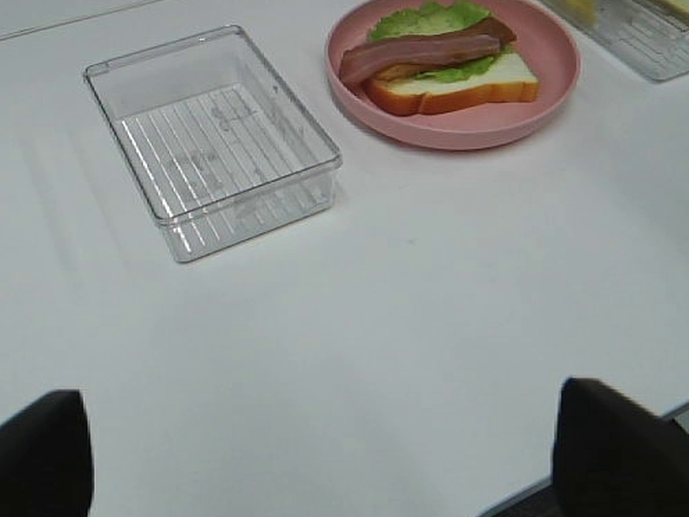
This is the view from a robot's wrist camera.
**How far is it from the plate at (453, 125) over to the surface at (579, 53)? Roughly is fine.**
around 12cm

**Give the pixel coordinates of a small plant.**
small plant not visible

